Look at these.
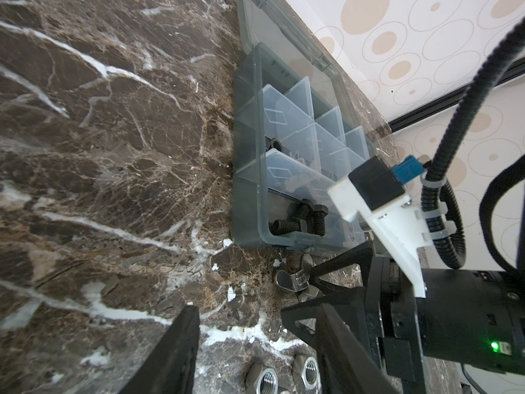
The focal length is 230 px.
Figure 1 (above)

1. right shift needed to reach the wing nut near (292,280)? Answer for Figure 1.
yes
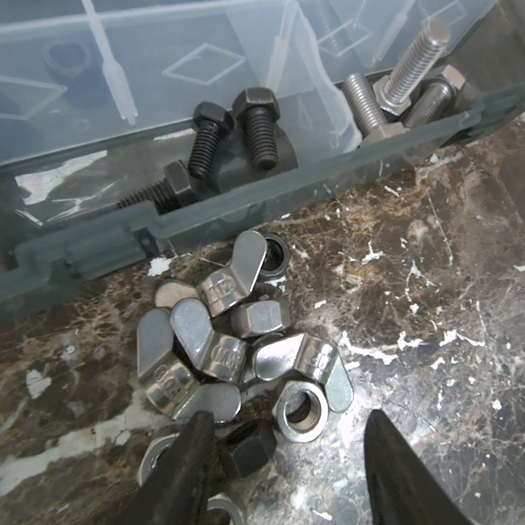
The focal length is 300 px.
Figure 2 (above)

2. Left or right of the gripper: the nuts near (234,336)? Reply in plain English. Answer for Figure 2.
The side of the gripper that the nuts near (234,336) is on is the left.
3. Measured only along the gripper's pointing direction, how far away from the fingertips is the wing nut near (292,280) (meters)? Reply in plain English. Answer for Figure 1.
Measured along the approach axis, the fingertips are short of the wing nut near (292,280) by 0.111 m.
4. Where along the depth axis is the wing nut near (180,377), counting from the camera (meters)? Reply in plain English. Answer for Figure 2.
The camera depth at the wing nut near (180,377) is 0.117 m.
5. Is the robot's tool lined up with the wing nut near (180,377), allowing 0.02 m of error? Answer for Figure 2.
no
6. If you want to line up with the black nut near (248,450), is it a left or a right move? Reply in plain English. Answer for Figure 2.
To line up with the black nut near (248,450), the gripper must shift left.
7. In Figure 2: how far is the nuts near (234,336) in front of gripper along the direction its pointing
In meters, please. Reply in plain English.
The along-axis distance from the fingertips to the nuts near (234,336) works out to 0.040 m.
